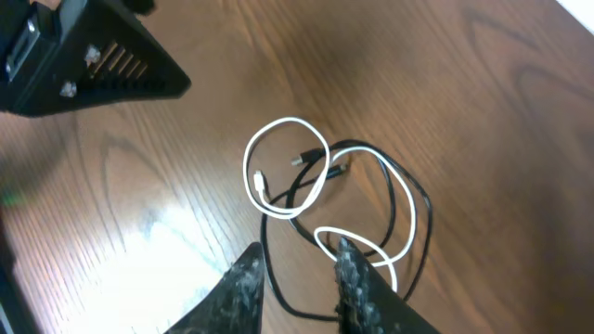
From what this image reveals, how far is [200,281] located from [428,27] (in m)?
0.413

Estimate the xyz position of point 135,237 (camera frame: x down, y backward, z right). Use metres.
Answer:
(0.083, -0.346, -0.183)

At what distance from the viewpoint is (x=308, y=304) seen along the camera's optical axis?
0.323m

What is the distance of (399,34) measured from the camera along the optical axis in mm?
380

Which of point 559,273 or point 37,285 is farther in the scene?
point 37,285

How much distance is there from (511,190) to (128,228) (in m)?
0.441

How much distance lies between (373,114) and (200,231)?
24.4 cm

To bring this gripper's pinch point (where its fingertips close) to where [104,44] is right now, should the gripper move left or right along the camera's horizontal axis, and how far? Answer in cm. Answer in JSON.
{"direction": "left", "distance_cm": 7.7}

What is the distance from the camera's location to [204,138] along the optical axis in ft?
1.197

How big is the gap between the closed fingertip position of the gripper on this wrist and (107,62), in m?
0.118

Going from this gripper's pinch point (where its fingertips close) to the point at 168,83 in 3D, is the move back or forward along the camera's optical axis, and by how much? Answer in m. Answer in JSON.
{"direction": "forward", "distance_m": 0.069}

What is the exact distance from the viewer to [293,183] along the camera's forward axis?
34.6 centimetres

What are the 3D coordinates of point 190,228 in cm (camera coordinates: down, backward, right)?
(7.2, -34.5, -11.9)

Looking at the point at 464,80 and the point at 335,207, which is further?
the point at 464,80

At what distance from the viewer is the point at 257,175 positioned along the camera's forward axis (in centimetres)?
35.1

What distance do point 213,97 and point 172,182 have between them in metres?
0.115

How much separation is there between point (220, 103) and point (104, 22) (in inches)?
10.25

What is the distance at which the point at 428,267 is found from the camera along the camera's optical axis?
1.067 ft

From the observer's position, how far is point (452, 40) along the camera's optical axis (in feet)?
1.232

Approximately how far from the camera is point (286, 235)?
0.339 meters

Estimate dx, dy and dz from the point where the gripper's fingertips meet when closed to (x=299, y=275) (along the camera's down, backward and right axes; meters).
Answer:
(0.085, -0.235, 0.006)

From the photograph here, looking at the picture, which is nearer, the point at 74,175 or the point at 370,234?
the point at 370,234

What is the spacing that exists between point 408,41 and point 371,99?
0.093 m

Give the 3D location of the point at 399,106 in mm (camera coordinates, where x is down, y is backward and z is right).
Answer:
(-72, -362, 127)

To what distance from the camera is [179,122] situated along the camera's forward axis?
0.371 metres
